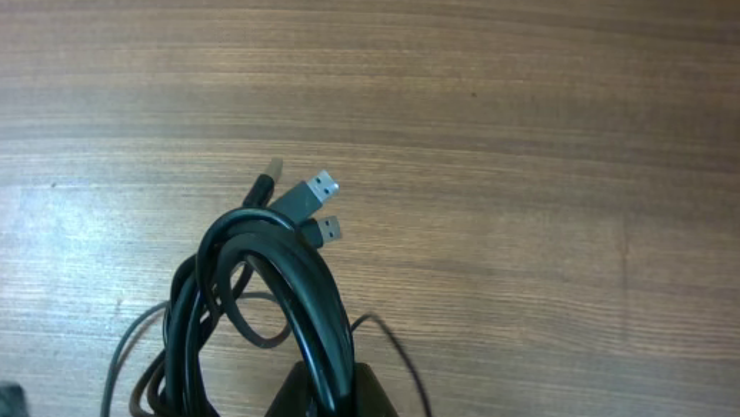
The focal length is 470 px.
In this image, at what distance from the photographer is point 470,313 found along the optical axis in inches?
13.36

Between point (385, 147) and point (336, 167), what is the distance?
43mm

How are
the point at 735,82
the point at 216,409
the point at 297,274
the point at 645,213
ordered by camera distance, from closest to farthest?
the point at 297,274, the point at 216,409, the point at 645,213, the point at 735,82

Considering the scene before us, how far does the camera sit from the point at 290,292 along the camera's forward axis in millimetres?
94

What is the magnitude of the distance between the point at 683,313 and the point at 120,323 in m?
0.41

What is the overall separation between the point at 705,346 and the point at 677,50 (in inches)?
9.50

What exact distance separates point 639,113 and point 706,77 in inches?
2.63

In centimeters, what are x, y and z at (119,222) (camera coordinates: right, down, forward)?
(-20.3, 1.1, 35.9)

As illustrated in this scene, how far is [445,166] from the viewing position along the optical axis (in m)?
0.38

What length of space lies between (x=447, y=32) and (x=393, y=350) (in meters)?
0.28

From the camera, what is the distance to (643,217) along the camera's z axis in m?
0.36

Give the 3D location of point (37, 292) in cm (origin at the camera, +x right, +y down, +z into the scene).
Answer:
(-26.0, 6.5, 34.0)

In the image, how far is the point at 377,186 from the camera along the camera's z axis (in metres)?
0.37

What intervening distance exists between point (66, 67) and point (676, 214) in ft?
1.73

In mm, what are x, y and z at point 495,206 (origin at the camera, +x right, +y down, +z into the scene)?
(95, -2, 365)

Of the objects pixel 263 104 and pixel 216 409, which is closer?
pixel 216 409

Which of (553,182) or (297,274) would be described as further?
(553,182)

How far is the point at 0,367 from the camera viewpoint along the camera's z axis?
0.32 meters

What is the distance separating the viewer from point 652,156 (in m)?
0.38

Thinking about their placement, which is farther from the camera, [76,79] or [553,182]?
[76,79]

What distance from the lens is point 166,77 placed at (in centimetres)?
40.1

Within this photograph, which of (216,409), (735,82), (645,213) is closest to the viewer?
(216,409)

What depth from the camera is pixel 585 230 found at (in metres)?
0.36
